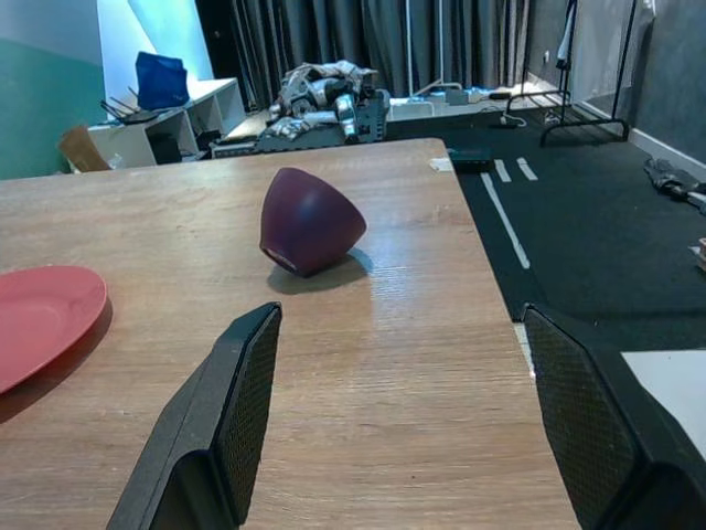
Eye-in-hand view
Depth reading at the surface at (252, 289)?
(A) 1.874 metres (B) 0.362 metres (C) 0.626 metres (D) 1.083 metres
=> B
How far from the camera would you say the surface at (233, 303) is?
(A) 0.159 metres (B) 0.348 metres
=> B
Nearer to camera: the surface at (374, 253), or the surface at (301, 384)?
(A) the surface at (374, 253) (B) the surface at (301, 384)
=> B
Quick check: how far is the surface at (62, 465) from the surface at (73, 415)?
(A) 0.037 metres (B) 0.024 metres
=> A
